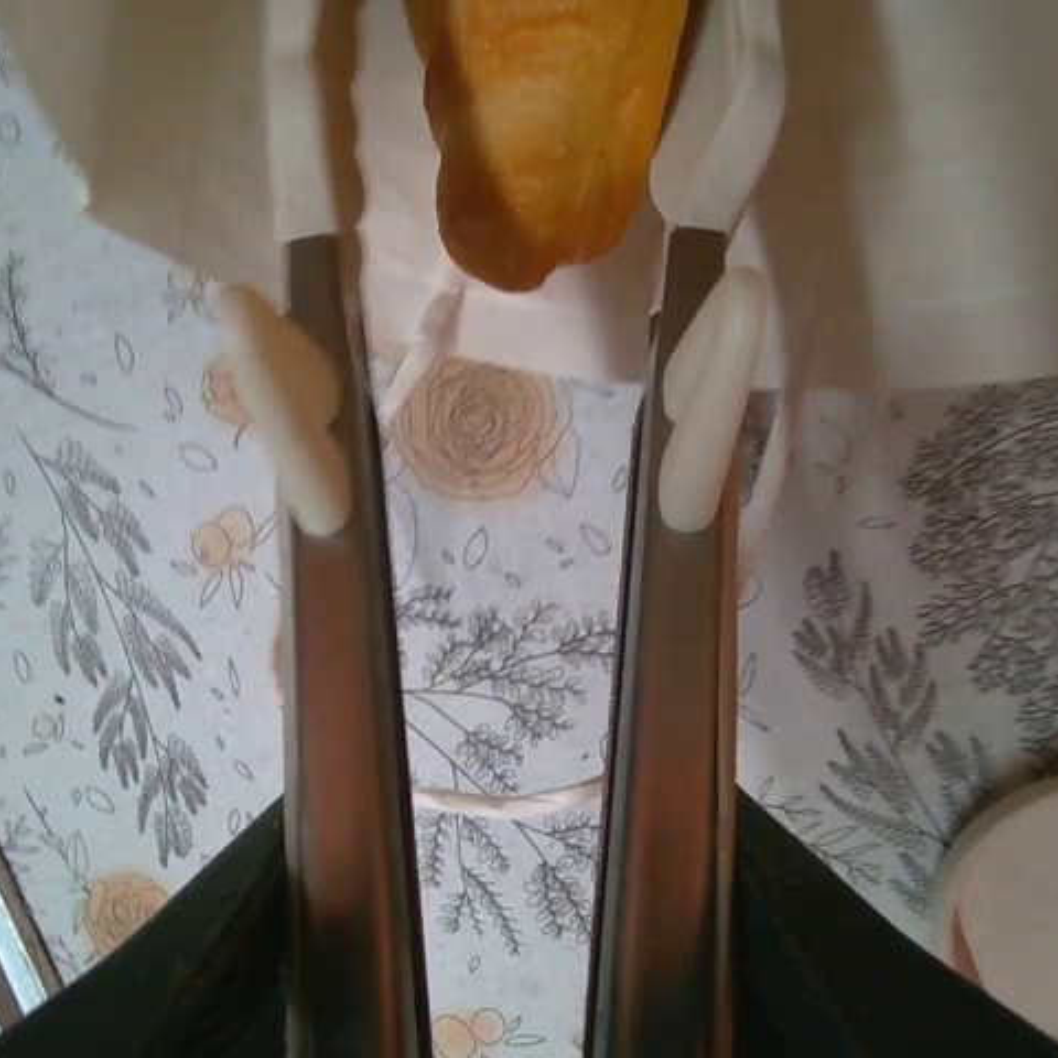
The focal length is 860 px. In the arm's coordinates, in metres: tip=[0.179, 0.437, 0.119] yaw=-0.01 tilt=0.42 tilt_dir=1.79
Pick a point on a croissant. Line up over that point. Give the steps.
Croissant: pixel (545, 93)
Going straight down, the gripper lands at: (548, 644)
Error right in the image ≈ 0.005 m
Error up in the image ≈ 0.090 m
Image right, in the arm's axes = (cos(yaw), sin(yaw)) = (cos(-0.01), sin(-0.01)) = (1.000, -0.010)
Image up, in the arm's axes = (-sin(yaw), cos(yaw)) = (0.010, 1.000)
Move = error right · image right + error up · image up = 0.005 · (1.000, -0.010) + 0.090 · (0.010, 1.000) = (0.006, 0.090) m
Target = tip + move = (0.179, 0.437) + (0.006, 0.090) = (0.185, 0.527) m
Length of the move = √(0.006² + 0.090²) = 0.090 m
Lined up before moving (within 0.02 m)? 0.090 ≥ 0.02, so no
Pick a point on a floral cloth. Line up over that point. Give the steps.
Floral cloth: pixel (966, 616)
Going straight down, the gripper lands at: (548, 644)
Error right in the image ≈ 0.094 m
Error up in the image ≈ 0.007 m
Image right, in the arm's axes = (cos(yaw), sin(yaw)) = (cos(-0.01), sin(-0.01)) = (1.000, -0.010)
Image up, in the arm's axes = (-sin(yaw), cos(yaw)) = (0.010, 1.000)
Move = error right · image right + error up · image up = 0.094 · (1.000, -0.010) + 0.007 · (0.010, 1.000) = (0.094, 0.006) m
Target = tip + move = (0.179, 0.437) + (0.094, 0.006) = (0.273, 0.443) m
Length of the move = √(0.094² + 0.006²) = 0.094 m
Lined up before moving (within 0.02 m)? 0.094 ≥ 0.02, so no
